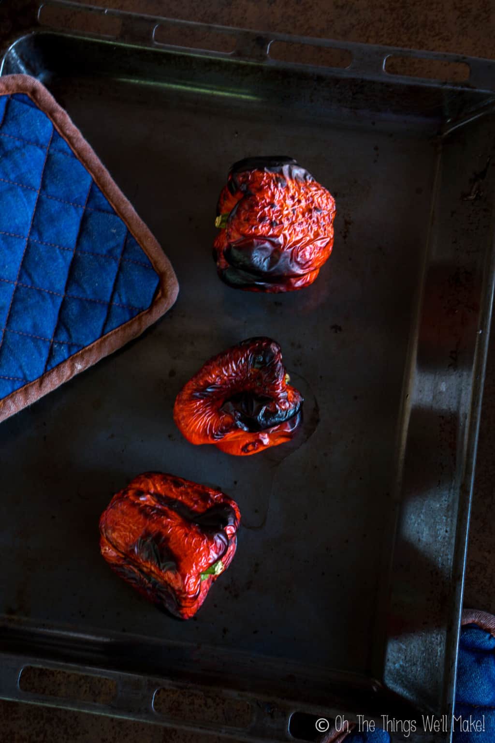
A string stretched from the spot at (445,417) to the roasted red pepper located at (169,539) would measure one hundred ninety-seven millimetres.
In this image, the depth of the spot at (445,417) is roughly five hundred thirty-five millimetres.
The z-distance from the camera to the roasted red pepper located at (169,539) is four hundred ninety millimetres.
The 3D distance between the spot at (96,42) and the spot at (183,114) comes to seventy-five millimetres.
